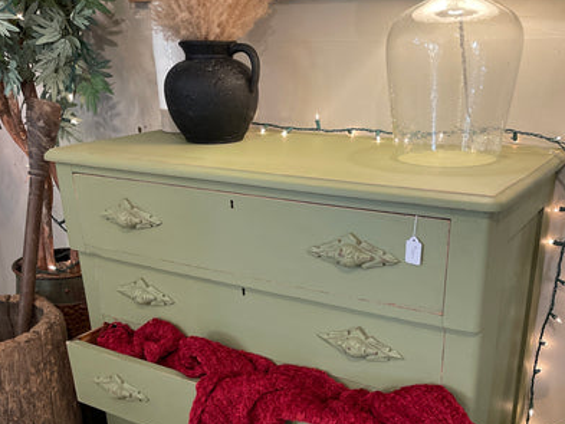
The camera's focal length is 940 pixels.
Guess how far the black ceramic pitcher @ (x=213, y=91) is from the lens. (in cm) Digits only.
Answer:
196.3
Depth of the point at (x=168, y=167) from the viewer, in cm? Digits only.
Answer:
184.1
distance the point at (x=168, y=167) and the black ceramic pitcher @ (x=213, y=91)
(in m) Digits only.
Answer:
0.229
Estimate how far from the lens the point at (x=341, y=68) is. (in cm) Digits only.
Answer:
211.7
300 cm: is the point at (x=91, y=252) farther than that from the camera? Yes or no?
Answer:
no
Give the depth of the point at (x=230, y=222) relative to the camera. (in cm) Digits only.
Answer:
182.5
